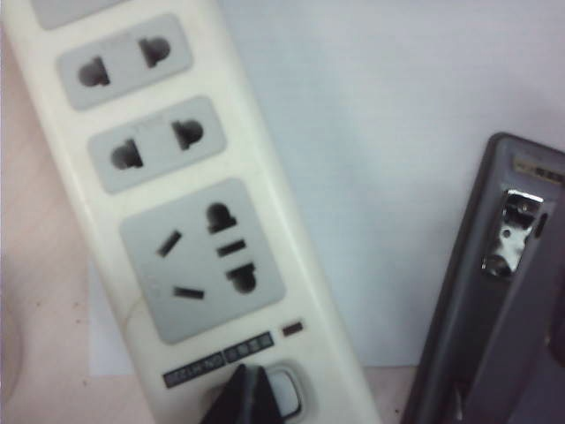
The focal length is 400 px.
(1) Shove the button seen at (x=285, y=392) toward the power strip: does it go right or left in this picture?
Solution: Left
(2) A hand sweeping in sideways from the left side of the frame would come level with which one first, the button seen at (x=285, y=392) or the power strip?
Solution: The power strip
